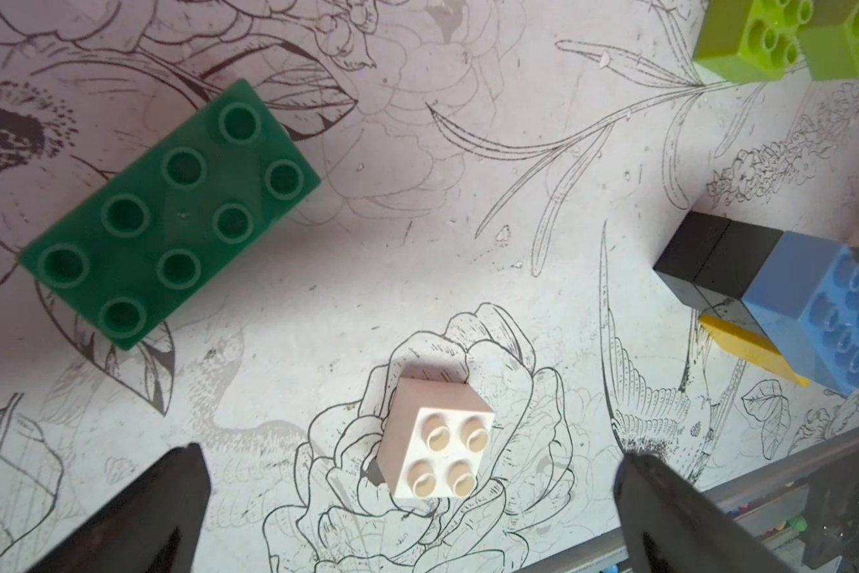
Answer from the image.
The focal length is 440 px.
Would panning the wrist camera slightly right bring the blue body brick at (810, 302) nearer the image centre?
[a] no
[b] yes
[b] yes
Would pulling the dark green long brick at (128, 255) toward the blue body brick at (810, 302) mean dragging it to the right in the image?
[a] no
[b] yes
[b] yes
